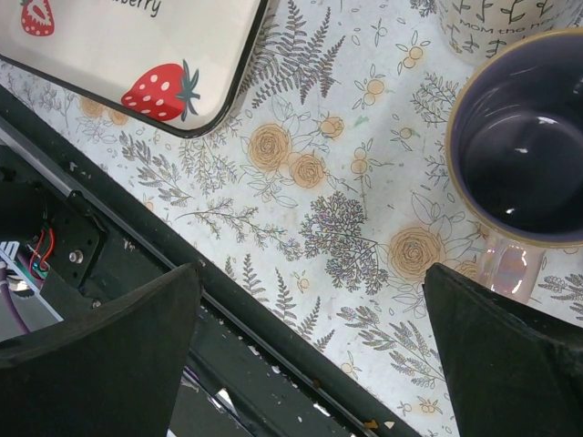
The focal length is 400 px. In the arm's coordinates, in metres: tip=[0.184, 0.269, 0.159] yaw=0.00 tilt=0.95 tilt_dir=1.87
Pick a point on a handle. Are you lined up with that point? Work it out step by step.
Handle: at (512, 259)
Spot straight below the gripper: (393, 251)
Error right in the picture ≈ 0.080 m
Error up in the picture ≈ -0.004 m
Picture right, in the arm's axes = (cos(yaw), sin(yaw)) = (cos(0.00), sin(0.00)) = (1.000, 0.000)
Picture up, in the arm's axes = (-sin(yaw), cos(yaw)) = (0.000, 1.000)
Move = error right × picture right + error up × picture up = 0.080 × (1.000, 0.000) + (-0.004) × (0.000, 1.000) = (0.080, -0.004) m
Target = tip + move = (0.184, 0.269) + (0.080, -0.004) = (0.264, 0.265) m
Length of the move = √(0.080² + (-0.004)²) = 0.080 m
Lined up (within 0.02 m)? 0.080 ≥ 0.02, so no
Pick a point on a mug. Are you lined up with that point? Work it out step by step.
Mug: at (571, 138)
Spot straight below the gripper: (393, 251)
Error right in the picture ≈ 0.114 m
Error up in the picture ≈ 0.072 m
Picture right, in the arm's axes = (cos(yaw), sin(yaw)) = (cos(0.00), sin(0.00)) = (1.000, 0.000)
Picture up, in the arm's axes = (-sin(yaw), cos(yaw)) = (0.000, 1.000)
Move = error right × picture right + error up × picture up = 0.114 × (1.000, 0.000) + 0.072 × (0.000, 1.000) = (0.114, 0.072) m
Target = tip + move = (0.184, 0.269) + (0.114, 0.072) = (0.298, 0.341) m
Length of the move = √(0.114² + 0.072²) = 0.135 m
Lined up (within 0.02 m)? 0.135 ≥ 0.02, so no
